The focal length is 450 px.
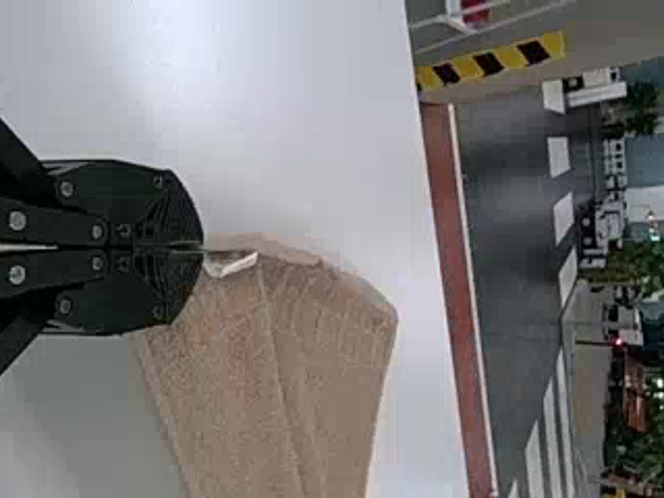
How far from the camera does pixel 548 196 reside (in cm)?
570.1

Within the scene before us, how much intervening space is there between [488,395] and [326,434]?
10.867 feet

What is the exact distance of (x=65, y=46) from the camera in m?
0.22

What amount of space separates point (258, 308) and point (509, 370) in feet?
13.03

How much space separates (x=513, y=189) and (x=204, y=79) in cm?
432.1

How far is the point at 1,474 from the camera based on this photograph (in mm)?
209

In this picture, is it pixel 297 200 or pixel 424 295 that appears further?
pixel 424 295

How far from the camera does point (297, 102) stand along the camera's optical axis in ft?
1.18

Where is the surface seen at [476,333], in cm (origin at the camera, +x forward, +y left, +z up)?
(313.2, -102.0, -59.4)

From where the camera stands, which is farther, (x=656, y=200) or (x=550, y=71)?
(x=656, y=200)

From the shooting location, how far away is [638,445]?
26.394 ft

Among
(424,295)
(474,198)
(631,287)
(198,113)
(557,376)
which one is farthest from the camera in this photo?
(631,287)

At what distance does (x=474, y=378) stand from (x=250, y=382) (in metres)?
3.07

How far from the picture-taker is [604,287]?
8.45 metres

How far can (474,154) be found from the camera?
328.3cm

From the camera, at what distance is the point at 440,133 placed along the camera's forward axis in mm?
2765

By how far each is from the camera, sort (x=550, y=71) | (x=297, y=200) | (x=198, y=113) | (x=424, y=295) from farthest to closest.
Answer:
1. (x=550, y=71)
2. (x=424, y=295)
3. (x=297, y=200)
4. (x=198, y=113)

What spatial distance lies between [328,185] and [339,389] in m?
0.17

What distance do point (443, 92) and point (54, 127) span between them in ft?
7.33

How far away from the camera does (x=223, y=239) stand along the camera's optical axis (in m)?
0.29

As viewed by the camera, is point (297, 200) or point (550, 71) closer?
point (297, 200)

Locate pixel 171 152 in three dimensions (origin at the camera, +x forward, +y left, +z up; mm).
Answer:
(268, 94, 57)

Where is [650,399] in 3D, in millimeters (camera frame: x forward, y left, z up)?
(8639, -6379, -3017)
